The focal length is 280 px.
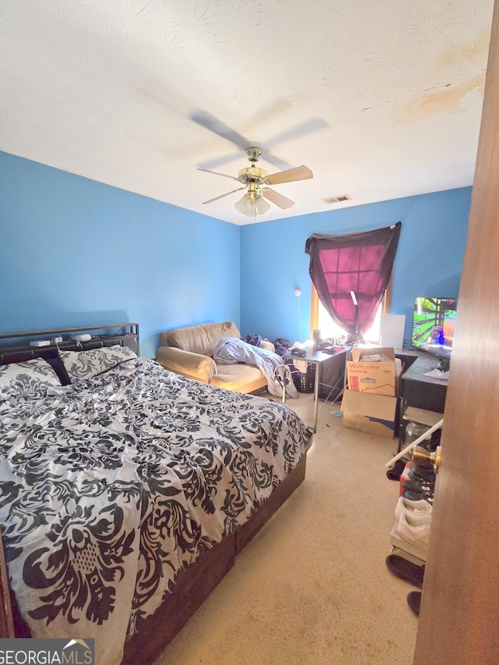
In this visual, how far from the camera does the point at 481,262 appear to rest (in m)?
0.50

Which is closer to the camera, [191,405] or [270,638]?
[270,638]

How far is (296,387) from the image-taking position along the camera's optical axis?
12.7ft

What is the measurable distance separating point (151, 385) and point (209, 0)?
224 centimetres

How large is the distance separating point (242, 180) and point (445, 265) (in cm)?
251

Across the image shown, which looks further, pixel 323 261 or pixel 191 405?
pixel 323 261

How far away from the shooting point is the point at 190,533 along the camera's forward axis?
1.14 metres

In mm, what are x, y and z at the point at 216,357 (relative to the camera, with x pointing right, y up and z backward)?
(-453, -343, -3771)

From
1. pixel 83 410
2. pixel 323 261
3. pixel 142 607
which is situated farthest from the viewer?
pixel 323 261

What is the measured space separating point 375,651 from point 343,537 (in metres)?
0.53

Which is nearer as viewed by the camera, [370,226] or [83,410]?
[83,410]

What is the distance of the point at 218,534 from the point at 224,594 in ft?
1.12

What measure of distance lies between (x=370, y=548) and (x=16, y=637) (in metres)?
1.58

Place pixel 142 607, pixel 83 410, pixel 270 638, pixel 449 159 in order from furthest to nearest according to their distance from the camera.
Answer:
1. pixel 449 159
2. pixel 83 410
3. pixel 270 638
4. pixel 142 607

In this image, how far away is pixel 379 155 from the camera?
228 cm

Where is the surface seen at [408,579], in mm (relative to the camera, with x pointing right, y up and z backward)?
(780, -1214, -1375)

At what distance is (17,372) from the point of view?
204 cm

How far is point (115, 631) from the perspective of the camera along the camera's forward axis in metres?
0.85

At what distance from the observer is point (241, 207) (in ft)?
7.72

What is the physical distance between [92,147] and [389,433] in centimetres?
357

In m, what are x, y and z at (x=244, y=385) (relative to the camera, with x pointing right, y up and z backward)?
(-0.07, -0.63, -3.30)

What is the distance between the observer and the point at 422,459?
0.80m

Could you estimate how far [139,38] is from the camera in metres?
1.24
